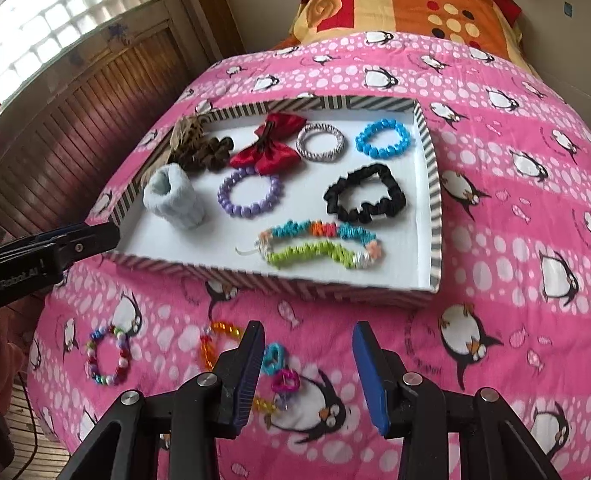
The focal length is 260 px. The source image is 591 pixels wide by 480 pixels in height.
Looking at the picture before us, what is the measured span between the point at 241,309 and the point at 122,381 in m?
0.143

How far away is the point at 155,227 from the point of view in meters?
0.273

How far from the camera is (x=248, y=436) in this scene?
0.142 m

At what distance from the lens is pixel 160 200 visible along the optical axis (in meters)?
0.219

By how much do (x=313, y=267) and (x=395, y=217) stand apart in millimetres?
80

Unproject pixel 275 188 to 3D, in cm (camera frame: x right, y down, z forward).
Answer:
(-1.9, -4.8, 24.8)

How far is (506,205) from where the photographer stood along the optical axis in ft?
0.633

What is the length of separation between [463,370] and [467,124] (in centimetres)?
28.9

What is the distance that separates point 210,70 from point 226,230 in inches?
19.62

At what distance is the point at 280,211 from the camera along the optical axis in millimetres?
240

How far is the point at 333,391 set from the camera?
150mm

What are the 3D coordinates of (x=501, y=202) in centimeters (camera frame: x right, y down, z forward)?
(19.5, -4.1, 19.5)

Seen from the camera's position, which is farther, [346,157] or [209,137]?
[209,137]

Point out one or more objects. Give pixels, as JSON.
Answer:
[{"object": "multicoloured bead bracelet", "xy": [108, 356]}, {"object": "blue bracelet", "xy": [383, 138]}]

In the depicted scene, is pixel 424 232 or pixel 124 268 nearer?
pixel 424 232

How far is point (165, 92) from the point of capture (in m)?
0.578

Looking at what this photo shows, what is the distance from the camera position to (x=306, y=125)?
0.306 m

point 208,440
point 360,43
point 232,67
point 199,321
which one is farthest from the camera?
point 232,67
